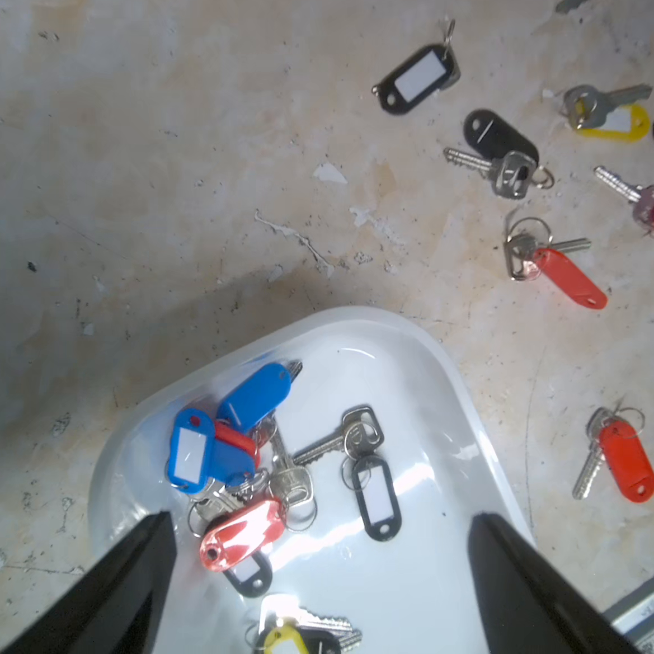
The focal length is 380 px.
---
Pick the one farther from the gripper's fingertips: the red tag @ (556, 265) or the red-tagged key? The red tag
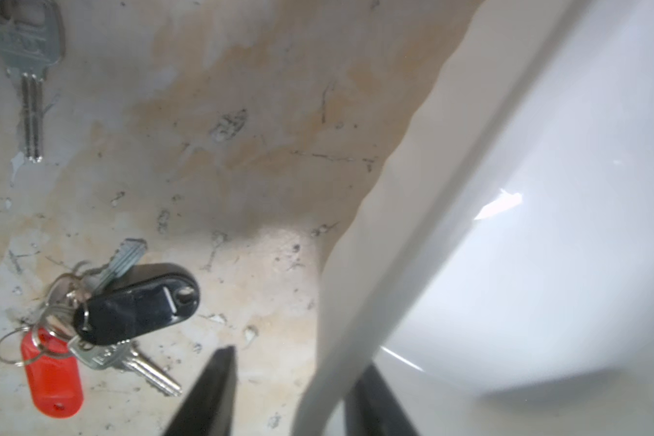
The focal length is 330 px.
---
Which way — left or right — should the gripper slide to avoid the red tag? Right
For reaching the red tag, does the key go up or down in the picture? Down
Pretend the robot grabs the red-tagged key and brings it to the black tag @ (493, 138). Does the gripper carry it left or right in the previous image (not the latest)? Right
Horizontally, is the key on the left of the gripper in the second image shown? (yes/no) Yes
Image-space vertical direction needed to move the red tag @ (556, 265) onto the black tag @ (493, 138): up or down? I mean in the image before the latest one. Up
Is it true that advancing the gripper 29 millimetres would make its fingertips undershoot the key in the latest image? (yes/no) Yes
